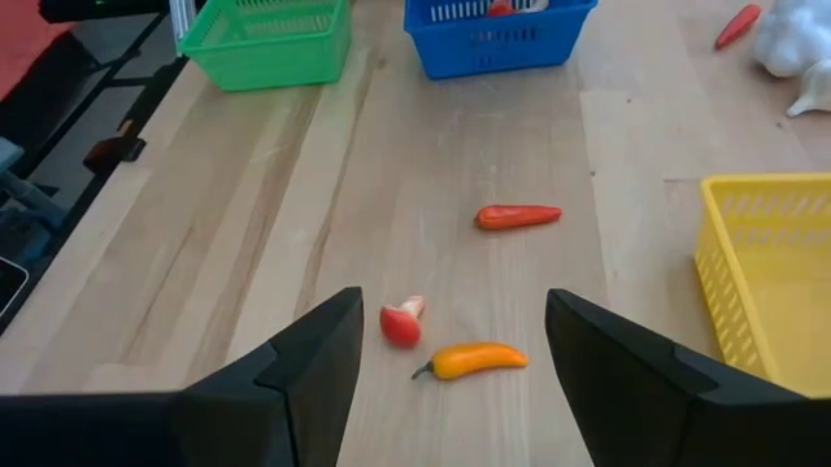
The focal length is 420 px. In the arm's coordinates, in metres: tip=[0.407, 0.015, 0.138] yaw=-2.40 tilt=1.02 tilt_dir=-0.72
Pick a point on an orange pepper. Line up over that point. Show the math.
Orange pepper: pixel (474, 359)
Spot straight below the gripper: (483, 432)
Error right in the picture ≈ -0.001 m
Error up in the picture ≈ 0.034 m
Picture right, in the arm's axes = (cos(yaw), sin(yaw)) = (cos(-2.40), sin(-2.40)) = (-0.737, -0.675)
Picture up, in the arm's axes = (-sin(yaw), cos(yaw)) = (0.675, -0.737)
Move = error right × picture right + error up × picture up = -0.001 × (-0.737, -0.675) + 0.034 × (0.675, -0.737) = (0.024, -0.024) m
Goal = tip + move = (0.407, 0.015) + (0.024, -0.024) = (0.431, -0.009) m
Distance to move = √(0.024² + (-0.024)²) = 0.034 m
Lined up already (within 0.02 m)? 0.034 ≥ 0.02, so no
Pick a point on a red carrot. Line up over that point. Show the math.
Red carrot: pixel (516, 217)
Spot straight below the gripper: (483, 432)
Error right in the picture ≈ 0.033 m
Error up in the picture ≈ 0.128 m
Picture right, in the arm's axes = (cos(yaw), sin(yaw)) = (cos(-2.40), sin(-2.40)) = (-0.737, -0.675)
Picture up, in the arm's axes = (-sin(yaw), cos(yaw)) = (0.675, -0.737)
Move = error right × picture right + error up × picture up = 0.033 × (-0.737, -0.675) + 0.128 × (0.675, -0.737) = (0.062, -0.117) m
Goal = tip + move = (0.407, 0.015) + (0.062, -0.117) = (0.469, -0.102) m
Distance to move = √(0.062² + (-0.117)²) = 0.132 m
Lined up already (within 0.02 m)? 0.132 ≥ 0.02, so no
